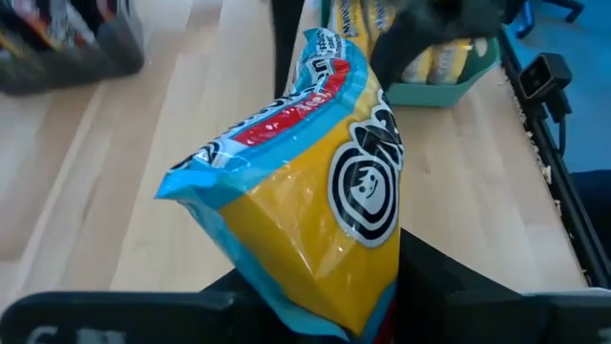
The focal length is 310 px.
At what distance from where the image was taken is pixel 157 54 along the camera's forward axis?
43.6cm

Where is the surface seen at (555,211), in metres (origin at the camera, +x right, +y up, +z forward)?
(0.282, -0.042, 0.349)

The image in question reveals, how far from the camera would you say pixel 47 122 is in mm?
374

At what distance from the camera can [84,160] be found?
352 millimetres

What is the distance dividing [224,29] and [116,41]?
15.4cm

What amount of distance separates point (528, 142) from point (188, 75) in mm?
457

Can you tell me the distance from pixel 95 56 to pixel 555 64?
1.856 ft

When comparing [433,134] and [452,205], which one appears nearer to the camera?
[452,205]

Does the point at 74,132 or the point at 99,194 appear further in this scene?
the point at 74,132

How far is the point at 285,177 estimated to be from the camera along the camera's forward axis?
0.194 feet

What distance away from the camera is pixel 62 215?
0.320 metres

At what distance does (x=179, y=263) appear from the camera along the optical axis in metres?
0.303

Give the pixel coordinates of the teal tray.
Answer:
[449, 81]

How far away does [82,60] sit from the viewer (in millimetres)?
375

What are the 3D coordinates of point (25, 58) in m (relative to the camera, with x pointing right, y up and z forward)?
(-0.327, 0.134, 0.354)

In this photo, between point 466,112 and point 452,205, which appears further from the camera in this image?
point 466,112

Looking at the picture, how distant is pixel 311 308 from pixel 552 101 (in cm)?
45.6

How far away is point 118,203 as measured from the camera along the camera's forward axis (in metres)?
0.330
